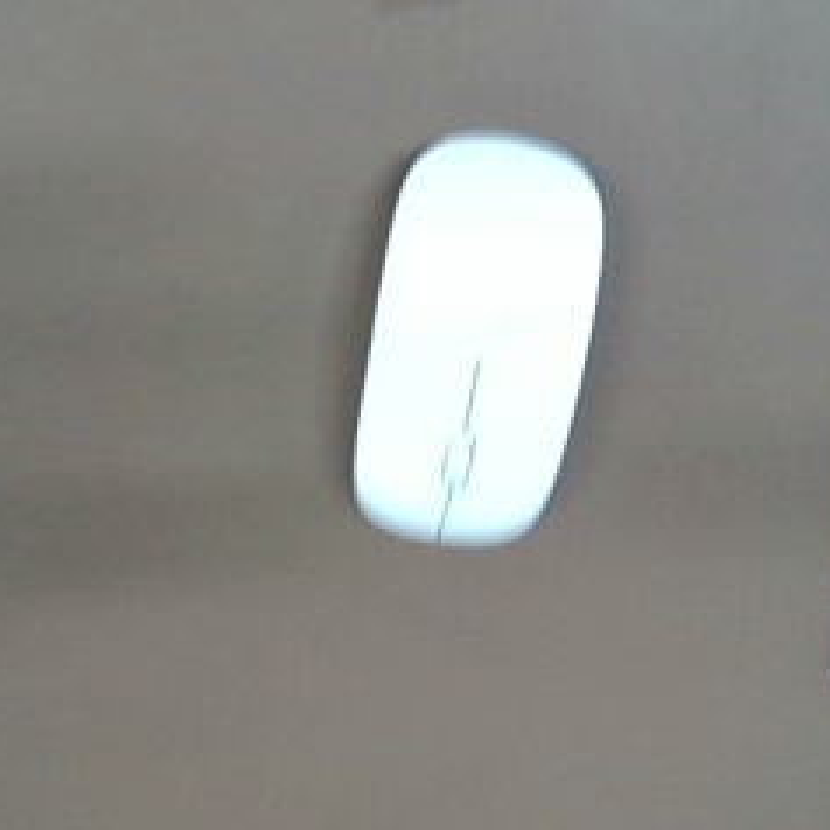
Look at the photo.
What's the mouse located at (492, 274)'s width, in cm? About 5.9 centimeters.
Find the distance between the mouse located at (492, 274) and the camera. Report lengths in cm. About 36.5 centimeters.
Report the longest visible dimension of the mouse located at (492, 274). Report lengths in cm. About 11.7 centimeters.
